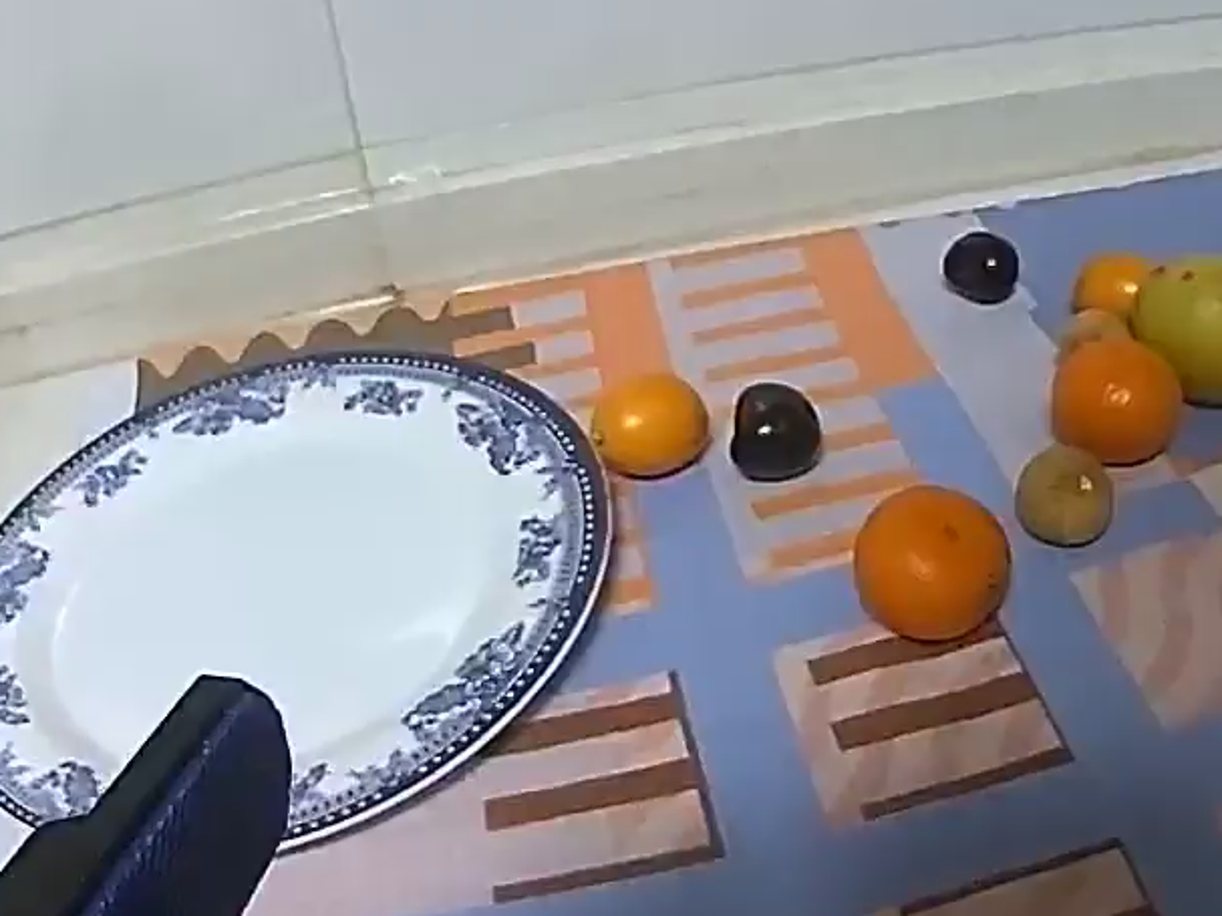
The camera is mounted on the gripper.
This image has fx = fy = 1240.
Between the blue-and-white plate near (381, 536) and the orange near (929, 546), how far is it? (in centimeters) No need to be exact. 17 centimeters
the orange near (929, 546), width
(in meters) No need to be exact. 0.04 meters
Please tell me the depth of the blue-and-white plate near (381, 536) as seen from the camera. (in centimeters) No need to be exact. 36 centimeters
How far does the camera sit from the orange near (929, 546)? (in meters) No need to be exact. 0.31 meters
